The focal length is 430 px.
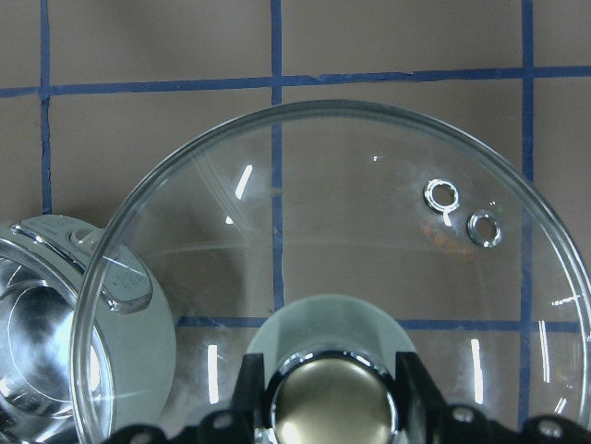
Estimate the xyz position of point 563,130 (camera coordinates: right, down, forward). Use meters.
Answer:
(0.244, -0.082, 0.395)

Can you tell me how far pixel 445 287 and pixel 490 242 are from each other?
2.60 inches

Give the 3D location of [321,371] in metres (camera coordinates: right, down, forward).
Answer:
(0.006, 0.048, 0.133)

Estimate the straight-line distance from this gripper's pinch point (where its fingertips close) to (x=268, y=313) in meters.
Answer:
0.273

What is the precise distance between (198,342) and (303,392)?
309 mm

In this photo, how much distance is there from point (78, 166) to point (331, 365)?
0.402m

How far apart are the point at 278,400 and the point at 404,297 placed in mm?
300

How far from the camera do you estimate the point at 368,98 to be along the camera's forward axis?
1.353 feet

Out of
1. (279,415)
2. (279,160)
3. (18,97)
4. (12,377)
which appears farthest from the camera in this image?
(18,97)

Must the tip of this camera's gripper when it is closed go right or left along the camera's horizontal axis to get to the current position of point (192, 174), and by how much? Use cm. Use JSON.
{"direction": "left", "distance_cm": 6.7}

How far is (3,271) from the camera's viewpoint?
39.5 cm

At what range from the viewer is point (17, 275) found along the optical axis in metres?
0.399

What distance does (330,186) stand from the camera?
39.0cm

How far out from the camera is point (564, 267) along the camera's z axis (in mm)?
195

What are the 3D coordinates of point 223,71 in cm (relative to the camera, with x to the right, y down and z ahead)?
(-7.7, -14.6, 42.3)

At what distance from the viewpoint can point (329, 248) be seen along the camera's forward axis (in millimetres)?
414

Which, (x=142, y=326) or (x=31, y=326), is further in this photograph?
(x=31, y=326)

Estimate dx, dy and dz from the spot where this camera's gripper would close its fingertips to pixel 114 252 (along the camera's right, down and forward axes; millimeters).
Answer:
(-101, -44, 48)

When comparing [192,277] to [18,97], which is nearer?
[192,277]

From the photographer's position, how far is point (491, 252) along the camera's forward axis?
376 millimetres

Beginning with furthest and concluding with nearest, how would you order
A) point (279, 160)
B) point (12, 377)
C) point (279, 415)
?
1. point (12, 377)
2. point (279, 160)
3. point (279, 415)

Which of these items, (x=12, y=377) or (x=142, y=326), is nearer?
(x=142, y=326)

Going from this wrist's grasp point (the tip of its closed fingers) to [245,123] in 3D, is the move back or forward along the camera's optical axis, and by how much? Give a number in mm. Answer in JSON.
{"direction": "forward", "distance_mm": 46}

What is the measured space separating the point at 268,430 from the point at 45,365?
0.368 metres

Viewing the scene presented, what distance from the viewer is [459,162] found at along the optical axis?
202 mm

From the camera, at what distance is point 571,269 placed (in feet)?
0.633

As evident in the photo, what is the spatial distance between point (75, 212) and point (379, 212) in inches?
12.27
